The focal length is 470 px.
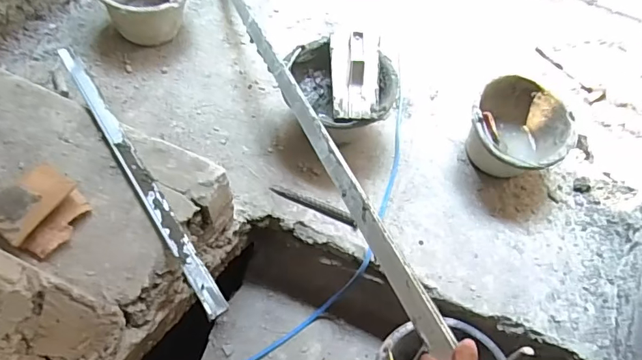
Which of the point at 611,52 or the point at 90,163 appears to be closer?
the point at 90,163

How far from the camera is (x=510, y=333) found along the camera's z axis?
1.002 metres

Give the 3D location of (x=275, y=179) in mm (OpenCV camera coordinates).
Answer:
(-106, -1, 1080)

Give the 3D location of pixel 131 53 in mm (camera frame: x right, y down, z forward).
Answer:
(-500, -335, 1235)

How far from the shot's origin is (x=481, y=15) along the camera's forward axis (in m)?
1.487

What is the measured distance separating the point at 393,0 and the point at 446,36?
20.5 cm

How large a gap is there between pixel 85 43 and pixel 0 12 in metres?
0.191

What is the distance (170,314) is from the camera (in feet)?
2.528

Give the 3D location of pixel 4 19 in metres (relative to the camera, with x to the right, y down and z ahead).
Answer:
(-0.777, -0.395, 1.147)

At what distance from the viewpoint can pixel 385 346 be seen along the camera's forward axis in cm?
94.0

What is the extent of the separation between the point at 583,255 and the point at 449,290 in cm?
33.5

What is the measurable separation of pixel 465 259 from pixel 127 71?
0.953 m

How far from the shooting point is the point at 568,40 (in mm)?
1377

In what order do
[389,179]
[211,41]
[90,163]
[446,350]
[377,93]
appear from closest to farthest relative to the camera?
[446,350], [90,163], [377,93], [389,179], [211,41]

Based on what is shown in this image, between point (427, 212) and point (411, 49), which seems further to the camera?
point (411, 49)

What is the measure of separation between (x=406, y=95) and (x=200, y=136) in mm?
539

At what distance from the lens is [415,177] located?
1121 millimetres

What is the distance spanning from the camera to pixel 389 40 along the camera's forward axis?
1.311 metres

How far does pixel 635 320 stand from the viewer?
35.72 inches

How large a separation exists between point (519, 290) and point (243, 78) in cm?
84.1

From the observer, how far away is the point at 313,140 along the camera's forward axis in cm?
76.6

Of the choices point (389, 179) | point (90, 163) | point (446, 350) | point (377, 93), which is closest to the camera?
point (446, 350)

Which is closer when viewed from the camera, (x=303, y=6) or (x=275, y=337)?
(x=275, y=337)
